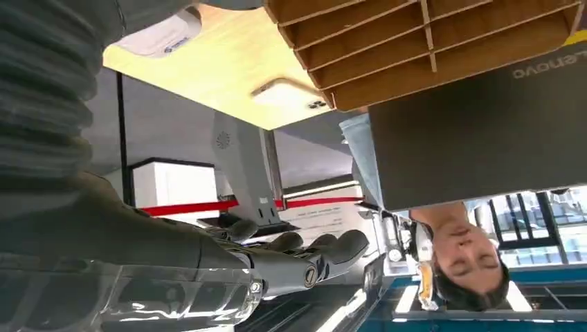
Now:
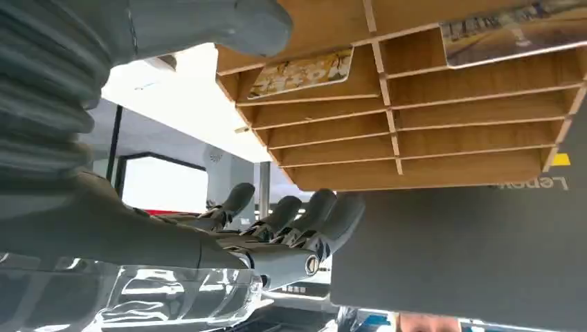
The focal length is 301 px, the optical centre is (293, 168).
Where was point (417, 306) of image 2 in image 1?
[468, 191]
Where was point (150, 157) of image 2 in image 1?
[154, 162]
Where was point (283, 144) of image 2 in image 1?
[322, 63]
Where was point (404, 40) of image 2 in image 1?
out of view
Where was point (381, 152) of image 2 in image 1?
[415, 50]
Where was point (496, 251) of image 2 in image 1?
[532, 129]
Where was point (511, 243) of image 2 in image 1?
[545, 118]
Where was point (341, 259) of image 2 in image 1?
[387, 171]
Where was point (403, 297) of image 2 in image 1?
[453, 188]
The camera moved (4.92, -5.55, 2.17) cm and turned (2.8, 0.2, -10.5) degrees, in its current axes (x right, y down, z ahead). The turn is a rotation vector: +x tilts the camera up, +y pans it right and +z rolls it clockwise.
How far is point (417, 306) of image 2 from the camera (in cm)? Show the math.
Match in image 1: (468, 191)
Lens distortion: small
Without the rotation = (468, 191) rotated by (-2.8, -0.2, 10.5) degrees = (459, 237)
Disparity in y = 237 - 306 = -69 px
Pixels from centre = 237 - 168 = 69 px
Depth = (focal length * move down - pixels from centre * move ahead) / disparity = (301 * (-5.55) - 69 * 2.17) / (-69) = (-1670.55 - 149.73) / (-69) = -1820.28 / (-69) = 26.4 cm
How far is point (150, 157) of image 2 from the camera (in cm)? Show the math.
Match in image 1: (154, 162)
Lens distortion: small
Without the rotation = (154, 162) rotated by (-2.8, -0.2, 10.5) degrees = (155, 151)
Disparity in y = 151 - 157 = -6 px, too small to triangulate
Depth ≈ 300.3 cm
